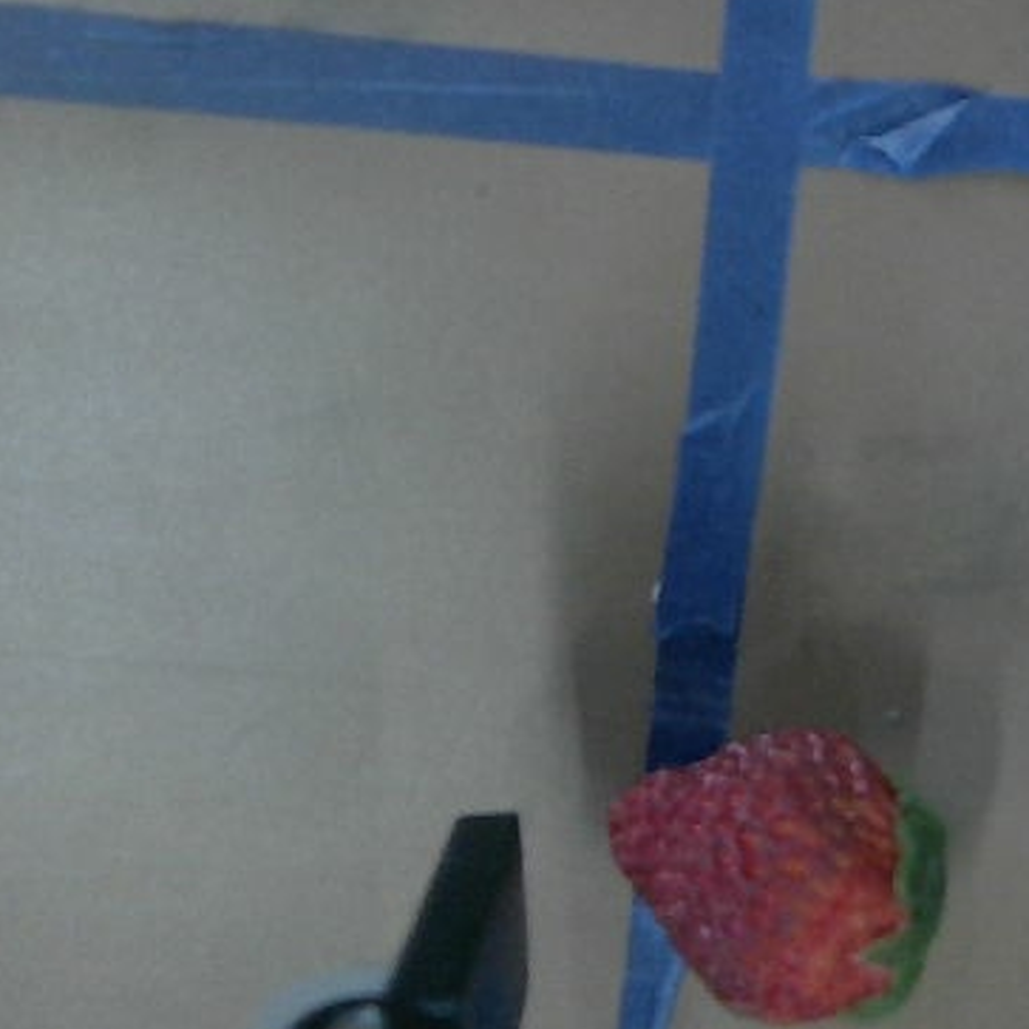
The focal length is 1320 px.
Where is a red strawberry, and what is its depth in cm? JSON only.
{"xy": [778, 860], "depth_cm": 14.6}
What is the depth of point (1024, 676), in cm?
16.7
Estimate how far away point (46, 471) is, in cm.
15.6
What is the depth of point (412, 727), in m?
0.17
